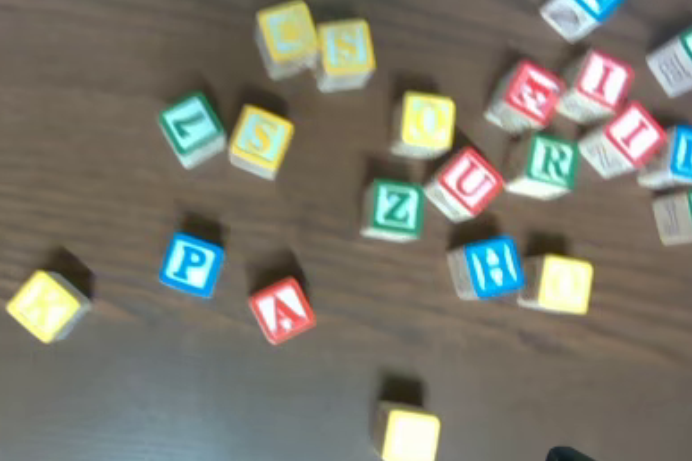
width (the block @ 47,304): 0.036 m
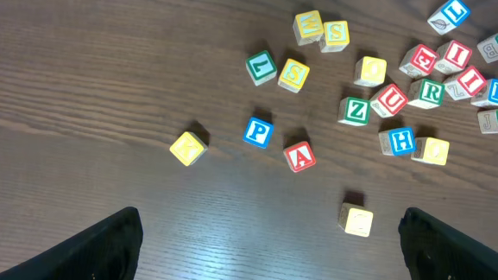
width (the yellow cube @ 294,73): 0.030 m
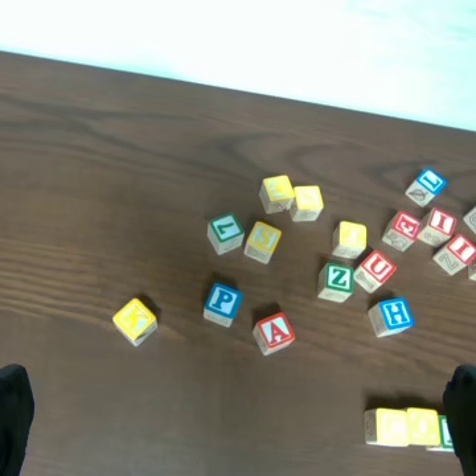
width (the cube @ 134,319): 0.032 m
